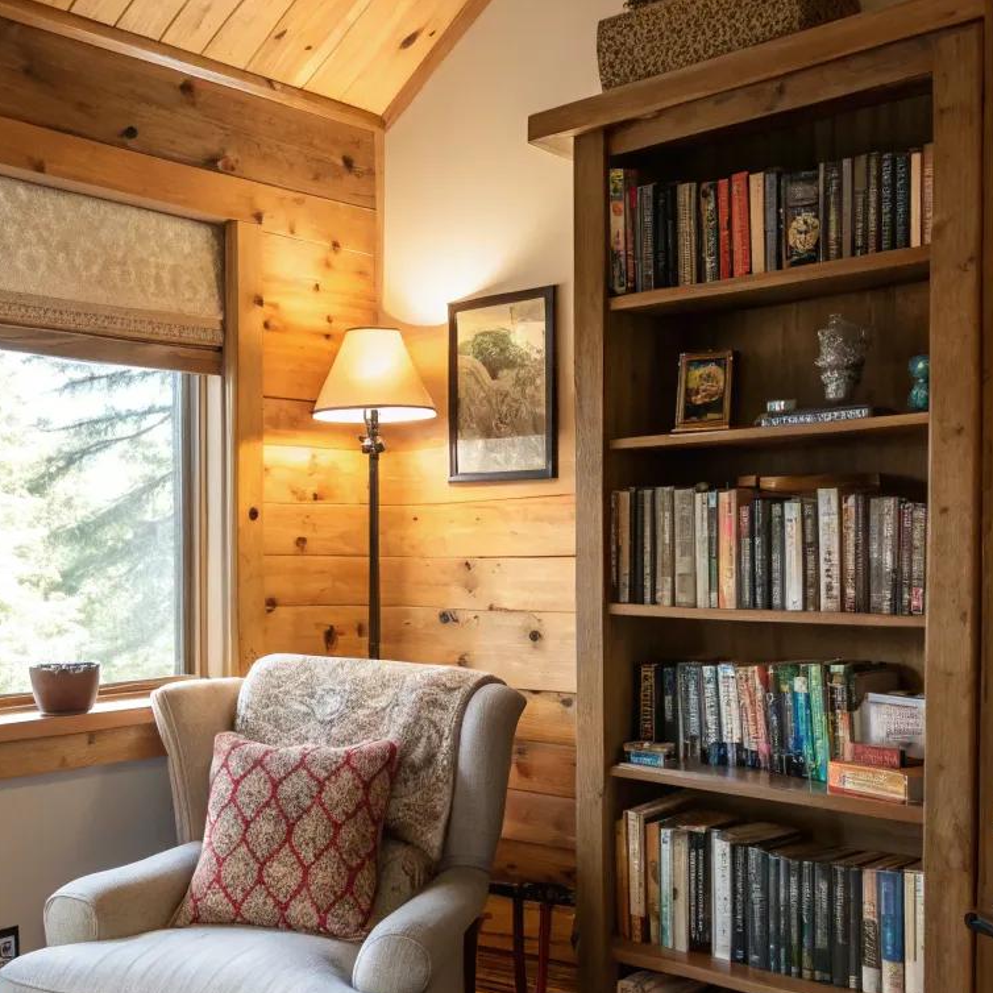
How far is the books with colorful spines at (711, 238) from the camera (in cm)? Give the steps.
Edge pixels: (709, 181), (710, 283)
Real size ≈ 20.0 cm
Size in pixels = √((710 - 709)² + (283 - 181)²) = 102 px
Focal length ≈ 1350 px
Distance = focal length · real size / size in pixels = 1350 · 20.0 / 102 = 264.7 cm
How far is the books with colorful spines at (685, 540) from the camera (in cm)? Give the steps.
Edge pixels: (683, 487), (684, 607)
Real size ≈ 23.8 cm
Size in pixels = √((684 - 683)² + (607 - 487)²) = 120 px
Distance = focal length · real size / size in pixels = 1350 · 23.8 / 120 = 267.8 cm
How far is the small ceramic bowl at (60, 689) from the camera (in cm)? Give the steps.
Edge pixels: (31, 687), (99, 687)
Real size ≈ 15.7 cm
Size in pixels = 99 - 31 = 68 px
Distance = focal length · real size / size in pixels = 1350 · 15.7 / 68 = 311.7 cm
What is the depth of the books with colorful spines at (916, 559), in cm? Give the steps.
Edge pixels: (914, 502), (914, 616)
Real size ≈ 19.9 cm
Size in pixels = 616 - 502 = 114 px
Distance = focal length · real size / size in pixels = 1350 · 19.9 / 114 = 235.7 cm
